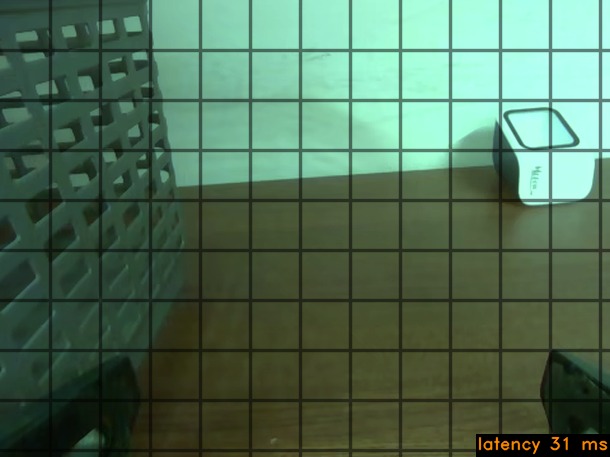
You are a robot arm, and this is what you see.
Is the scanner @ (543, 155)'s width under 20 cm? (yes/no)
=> Yes.
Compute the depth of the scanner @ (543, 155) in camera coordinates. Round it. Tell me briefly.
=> Somewhere near 48 cm.
